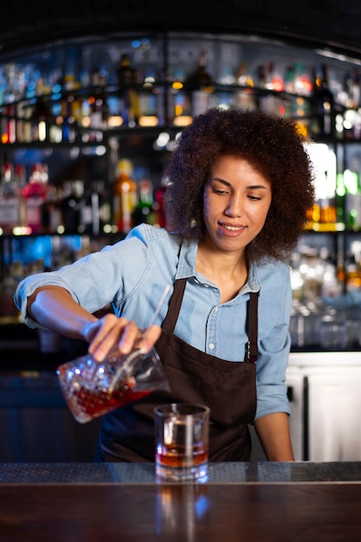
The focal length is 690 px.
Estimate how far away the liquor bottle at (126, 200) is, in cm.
359.4
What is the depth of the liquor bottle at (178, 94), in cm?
380.3
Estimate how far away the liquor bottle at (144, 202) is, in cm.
363.9
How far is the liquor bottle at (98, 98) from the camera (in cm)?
365.2
